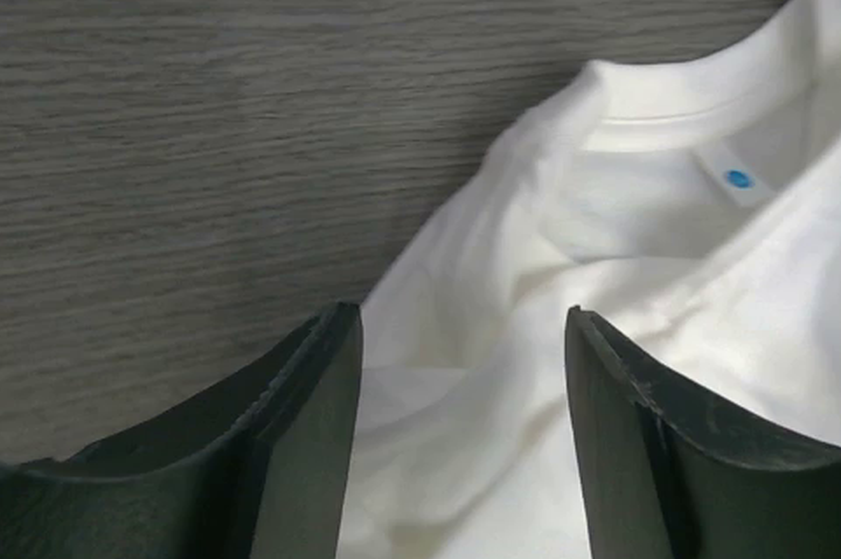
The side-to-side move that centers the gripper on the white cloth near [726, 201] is 0.085 m to the right.
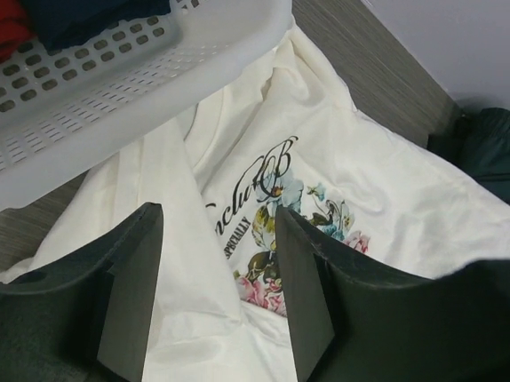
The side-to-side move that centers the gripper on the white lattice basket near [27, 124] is 0.128 m to the left.
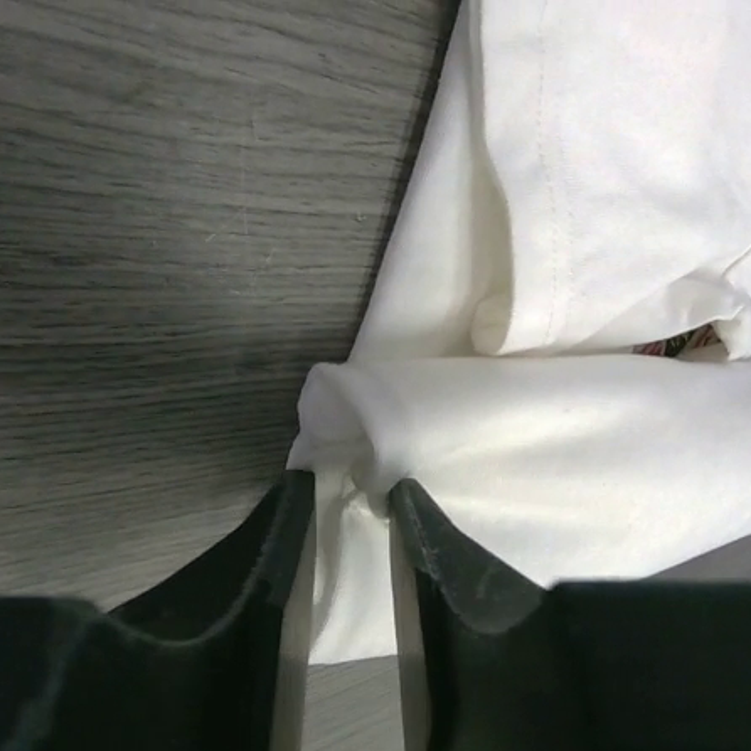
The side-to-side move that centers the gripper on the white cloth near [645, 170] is 0.070 m to the right.
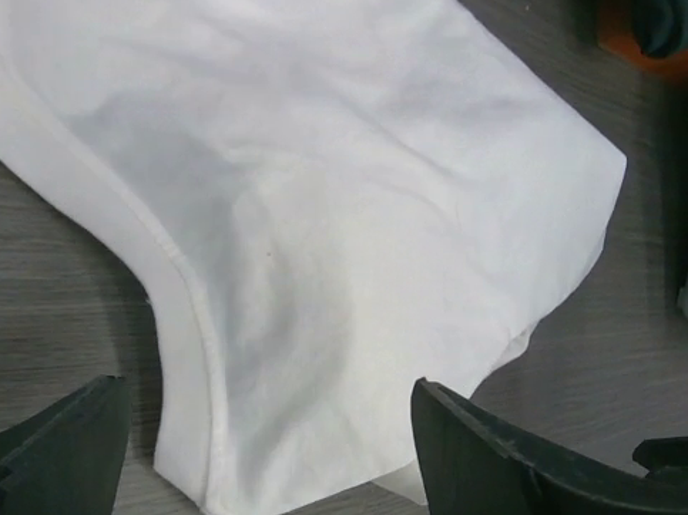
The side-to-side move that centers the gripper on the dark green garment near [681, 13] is 0.277 m to the right.
